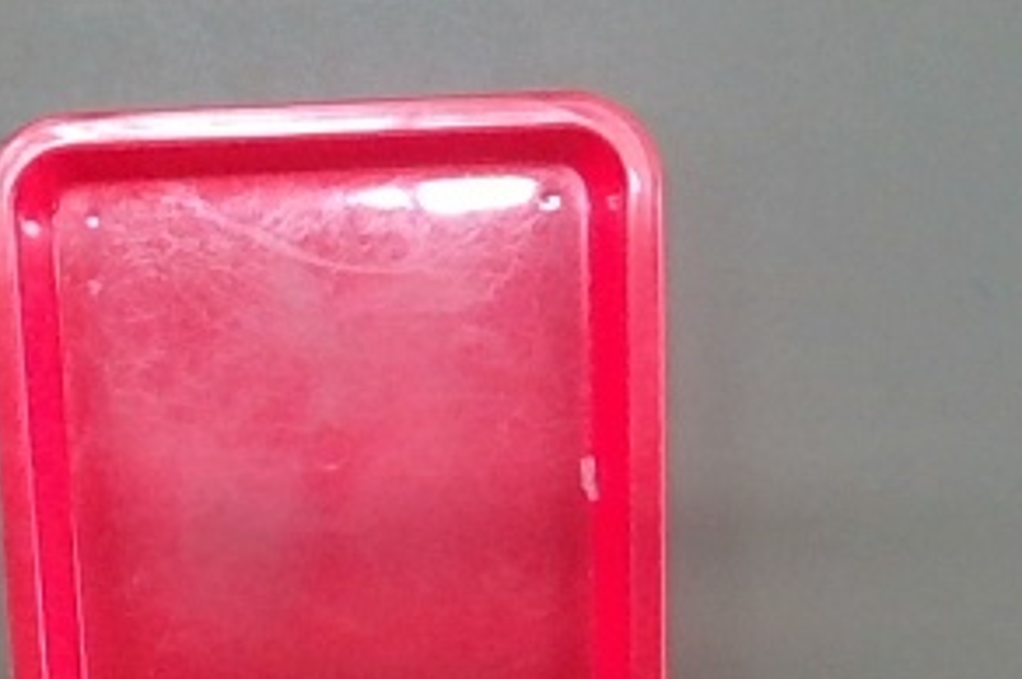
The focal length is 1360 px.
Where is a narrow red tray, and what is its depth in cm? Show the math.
Pixel: (327, 355)
Edge pixels: (5, 518), (662, 502)
Apparent size = √((662 - 5)² + (518 - 502)²) = 657 px
Actual size ≈ 26.4 cm
Depth = focal length · actual size / apparent size = 1360 · 26.4 / 657 = 54.6 cm
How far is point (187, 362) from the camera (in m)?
0.564
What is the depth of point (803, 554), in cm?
56.8
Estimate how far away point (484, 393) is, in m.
0.562
